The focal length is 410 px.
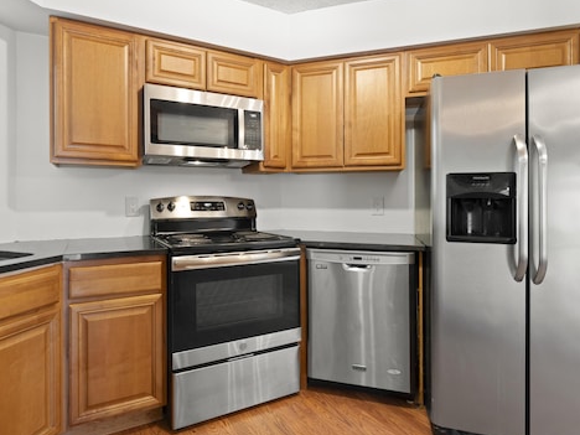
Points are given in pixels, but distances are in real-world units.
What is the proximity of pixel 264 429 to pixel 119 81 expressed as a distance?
203 centimetres

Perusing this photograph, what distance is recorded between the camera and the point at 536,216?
6.24 ft

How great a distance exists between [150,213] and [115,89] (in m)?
0.80

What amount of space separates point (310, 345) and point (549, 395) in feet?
3.96

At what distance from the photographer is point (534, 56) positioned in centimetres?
243

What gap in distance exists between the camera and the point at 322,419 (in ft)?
7.32

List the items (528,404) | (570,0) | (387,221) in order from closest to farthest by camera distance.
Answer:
(528,404), (570,0), (387,221)

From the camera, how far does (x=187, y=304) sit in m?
2.09

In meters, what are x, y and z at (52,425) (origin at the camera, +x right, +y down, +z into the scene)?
(-1.07, 0.94, 1.80)

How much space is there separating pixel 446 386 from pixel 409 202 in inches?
50.8

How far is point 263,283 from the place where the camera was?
235cm

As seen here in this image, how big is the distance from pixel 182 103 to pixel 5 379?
1620 millimetres

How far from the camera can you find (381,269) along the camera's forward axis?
7.82 ft

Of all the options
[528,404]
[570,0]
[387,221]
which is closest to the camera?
[528,404]

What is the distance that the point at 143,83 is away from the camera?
230 centimetres

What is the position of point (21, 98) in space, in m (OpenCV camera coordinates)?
(-1.55, -0.69, 2.28)

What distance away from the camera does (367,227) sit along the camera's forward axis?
306 centimetres

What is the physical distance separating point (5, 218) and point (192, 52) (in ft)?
4.74

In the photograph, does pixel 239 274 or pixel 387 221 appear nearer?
pixel 239 274

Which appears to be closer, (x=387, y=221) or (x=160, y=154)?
(x=160, y=154)

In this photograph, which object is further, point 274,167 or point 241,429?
point 274,167

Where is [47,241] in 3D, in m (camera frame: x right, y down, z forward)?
(-1.41, 0.14, 2.32)

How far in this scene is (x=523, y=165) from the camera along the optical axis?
1.91m
